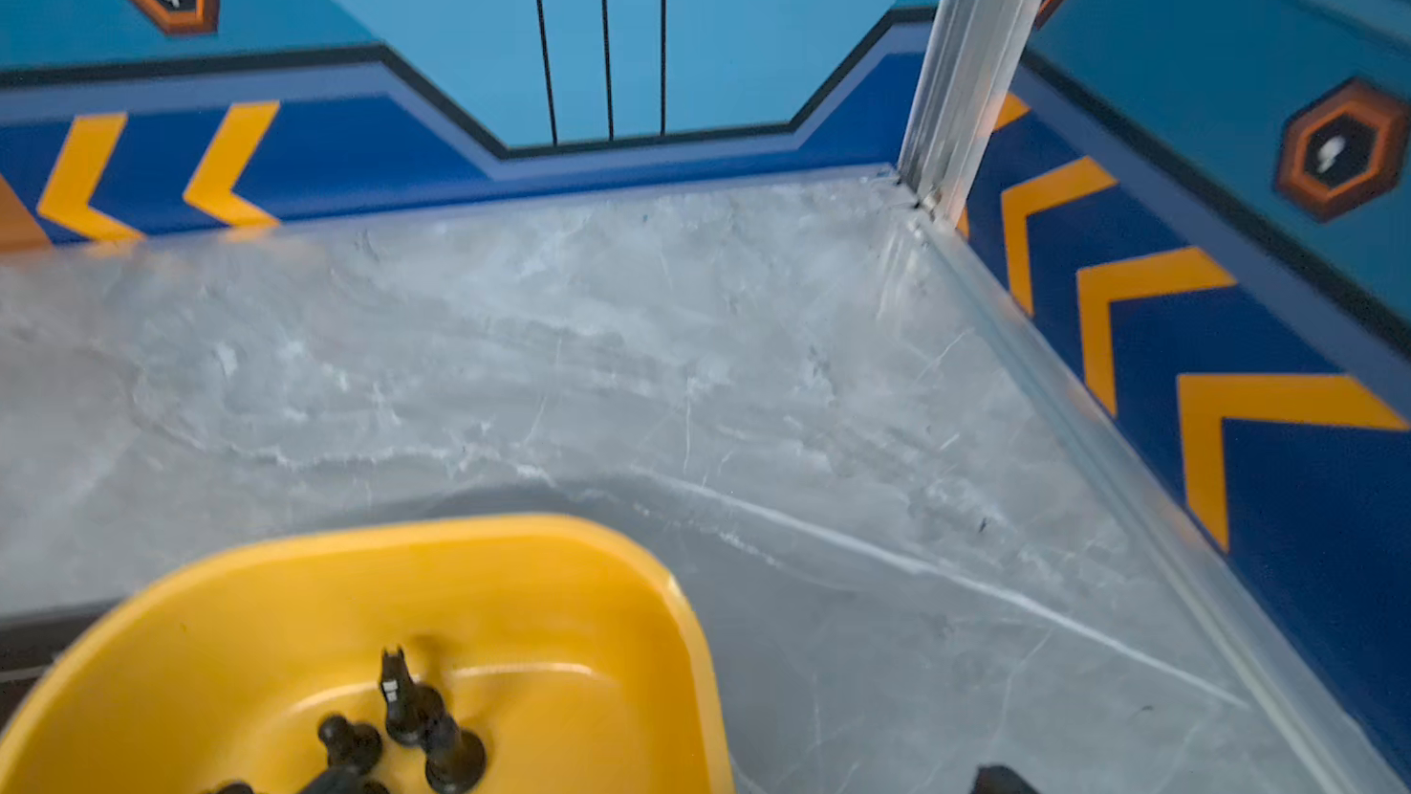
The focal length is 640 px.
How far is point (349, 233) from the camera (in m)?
0.39
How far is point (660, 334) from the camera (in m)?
0.33
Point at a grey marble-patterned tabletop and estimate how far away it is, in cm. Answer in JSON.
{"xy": [562, 352], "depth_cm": 32.3}
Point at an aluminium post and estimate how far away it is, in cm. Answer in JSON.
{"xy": [987, 27], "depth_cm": 39.2}
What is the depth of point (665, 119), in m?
0.43
